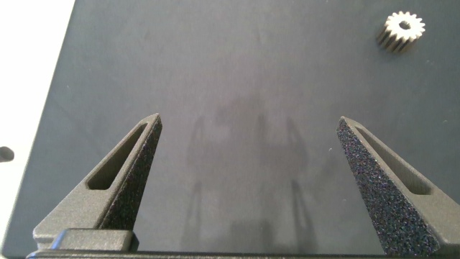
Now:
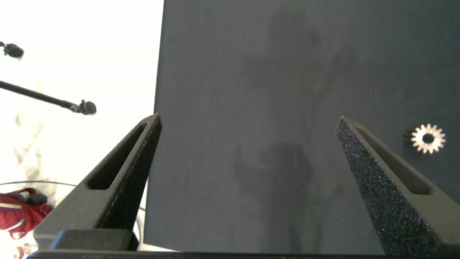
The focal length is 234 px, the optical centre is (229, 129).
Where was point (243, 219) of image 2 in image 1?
[183, 175]
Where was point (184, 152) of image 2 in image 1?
[95, 93]
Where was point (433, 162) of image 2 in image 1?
[418, 60]
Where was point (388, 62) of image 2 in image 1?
out of view
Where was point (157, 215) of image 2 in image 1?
[37, 194]
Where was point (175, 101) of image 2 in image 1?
[89, 35]
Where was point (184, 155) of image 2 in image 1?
[95, 96]
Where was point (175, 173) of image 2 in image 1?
[77, 123]
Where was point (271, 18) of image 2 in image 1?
out of view
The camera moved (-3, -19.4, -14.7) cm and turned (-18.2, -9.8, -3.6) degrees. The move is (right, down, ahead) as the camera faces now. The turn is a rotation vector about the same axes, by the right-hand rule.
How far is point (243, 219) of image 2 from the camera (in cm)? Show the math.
Match in image 1: (183, 175)
Lens distortion: small
With the camera's turn undone = (183, 175) rotated by (18.2, 9.8, 3.6) degrees = (224, 98)
Disparity in y = 98 - 219 = -121 px
Pixels from centre = 98 - 129 = -31 px
Depth = (focal length * move down - pixels from centre * move ahead) / disparity = (234 * (-19.4) - (-31) * (-14.7)) / (-121) = (-4539.6 - 455.7) / (-121) = -4995.3 / (-121) = 41.3 cm
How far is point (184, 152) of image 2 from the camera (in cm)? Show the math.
Match in image 1: (95, 93)
Lens distortion: small
With the camera's turn undone = (95, 93) rotated by (18.2, 9.8, 3.6) degrees = (138, 9)
Disparity in y = 9 - 152 = -143 px
Pixels from centre = 9 - 129 = -120 px
Depth = (focal length * move down - pixels from centre * move ahead) / disparity = (234 * (-19.4) - (-120) * (-14.7)) / (-143) = (-4539.6 - 1764) / (-143) = -6303.6 / (-143) = 44.1 cm
